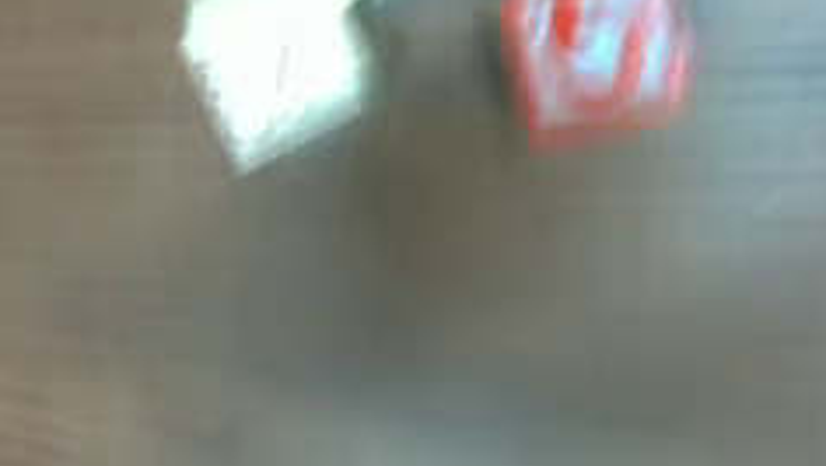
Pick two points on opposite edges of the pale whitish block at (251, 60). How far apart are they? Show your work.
Physical size ≈ 3.2 cm
Endpoints: (200, 87), (344, 14)
Size in pixels = √((344 - 200)² + (87 - 14)²) = 161 px
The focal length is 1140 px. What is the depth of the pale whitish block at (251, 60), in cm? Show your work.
Distance = focal length × physical size / size in pixels = 1140 × 3.2 / 161 = 22.7 cm
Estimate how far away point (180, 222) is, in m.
0.265
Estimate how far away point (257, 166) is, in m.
0.259
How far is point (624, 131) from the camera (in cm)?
23.7
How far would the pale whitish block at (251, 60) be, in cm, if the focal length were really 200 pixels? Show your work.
Distance = focal length × physical size / size in pixels = 200 × 3.2 / 161 = 4.0 cm
